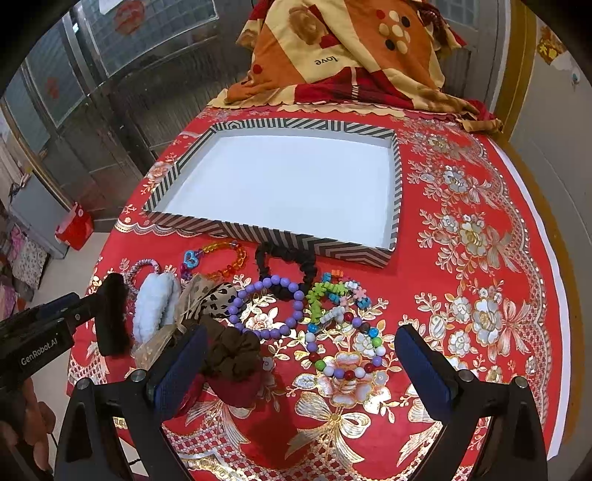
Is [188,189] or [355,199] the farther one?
[188,189]

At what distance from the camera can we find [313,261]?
0.211 meters

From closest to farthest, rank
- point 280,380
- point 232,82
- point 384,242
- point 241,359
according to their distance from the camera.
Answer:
point 241,359 → point 280,380 → point 384,242 → point 232,82

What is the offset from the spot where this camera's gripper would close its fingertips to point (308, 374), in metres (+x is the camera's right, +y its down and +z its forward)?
(0.008, 0.062, 0.054)

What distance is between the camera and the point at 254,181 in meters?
0.302

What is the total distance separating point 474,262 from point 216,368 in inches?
11.43

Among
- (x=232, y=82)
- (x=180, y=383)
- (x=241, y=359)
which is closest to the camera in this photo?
(x=180, y=383)

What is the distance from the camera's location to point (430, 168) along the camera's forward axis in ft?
0.950

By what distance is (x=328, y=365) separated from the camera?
180 millimetres

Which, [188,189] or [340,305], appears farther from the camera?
[188,189]

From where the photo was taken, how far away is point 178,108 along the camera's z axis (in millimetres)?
719

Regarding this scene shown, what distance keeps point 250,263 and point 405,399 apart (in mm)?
207

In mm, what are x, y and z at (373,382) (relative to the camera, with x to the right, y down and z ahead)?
(66, 105, 172)

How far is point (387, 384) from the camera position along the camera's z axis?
16.9 cm

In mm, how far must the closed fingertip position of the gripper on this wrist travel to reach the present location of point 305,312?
83

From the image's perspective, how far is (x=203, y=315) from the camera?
0.194 meters

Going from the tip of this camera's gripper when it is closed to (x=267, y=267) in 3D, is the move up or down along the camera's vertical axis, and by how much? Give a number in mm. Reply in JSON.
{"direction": "up", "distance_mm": 32}

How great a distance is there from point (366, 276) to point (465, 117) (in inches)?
20.81

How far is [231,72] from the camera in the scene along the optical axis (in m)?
0.579

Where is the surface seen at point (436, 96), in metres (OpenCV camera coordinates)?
(0.322, -0.386, 0.351)

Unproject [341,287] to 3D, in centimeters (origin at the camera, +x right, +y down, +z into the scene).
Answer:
(4.0, 2.3, 20.8)

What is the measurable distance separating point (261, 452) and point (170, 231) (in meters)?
0.291

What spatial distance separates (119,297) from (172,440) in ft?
0.610

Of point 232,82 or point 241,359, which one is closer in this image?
point 241,359

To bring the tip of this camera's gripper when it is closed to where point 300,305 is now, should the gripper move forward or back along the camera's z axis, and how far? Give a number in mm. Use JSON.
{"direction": "forward", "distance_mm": 74}

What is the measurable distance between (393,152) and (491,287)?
0.740 feet

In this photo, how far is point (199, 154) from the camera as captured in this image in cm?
34.7
